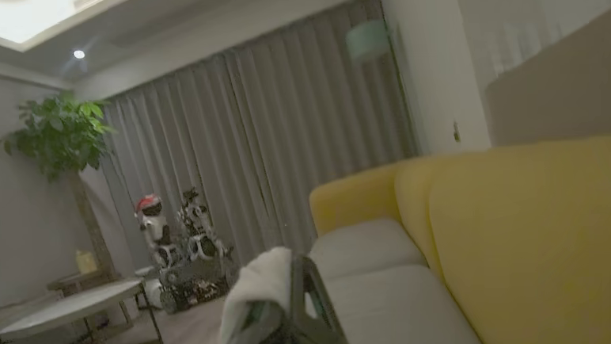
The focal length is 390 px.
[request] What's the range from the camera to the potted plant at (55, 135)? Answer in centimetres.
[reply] 304.3 centimetres
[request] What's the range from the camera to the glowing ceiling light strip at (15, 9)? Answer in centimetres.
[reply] 286.0 centimetres
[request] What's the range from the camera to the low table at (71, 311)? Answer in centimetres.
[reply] 180.4 centimetres
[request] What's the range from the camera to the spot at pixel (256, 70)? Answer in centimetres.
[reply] 377.2 centimetres
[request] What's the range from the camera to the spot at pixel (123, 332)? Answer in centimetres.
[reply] 284.1 centimetres
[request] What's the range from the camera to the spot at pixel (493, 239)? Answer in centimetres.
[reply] 63.9 centimetres
